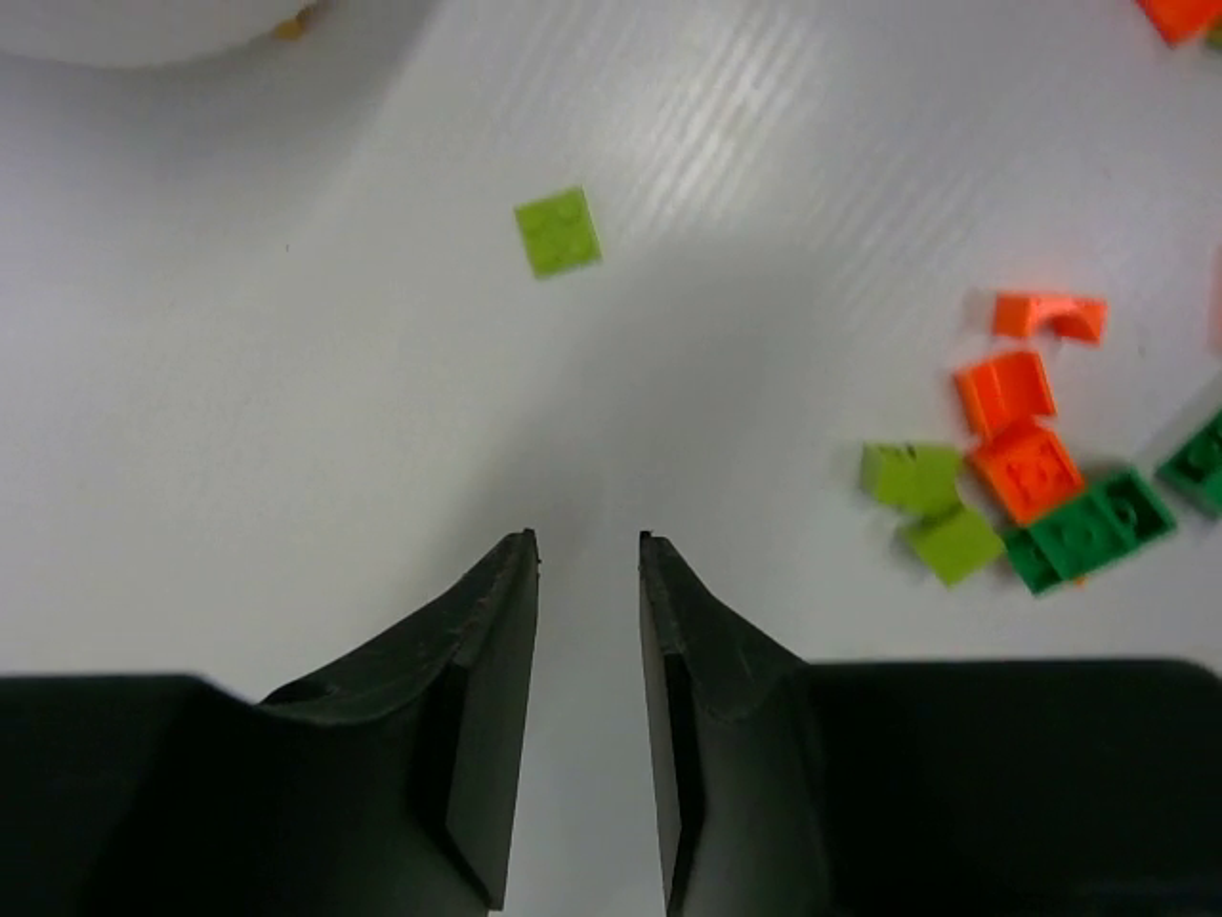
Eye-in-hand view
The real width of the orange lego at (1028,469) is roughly 1.7 cm.
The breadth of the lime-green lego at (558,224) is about 1.7 cm.
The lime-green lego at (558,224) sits 16.9 cm from the camera.
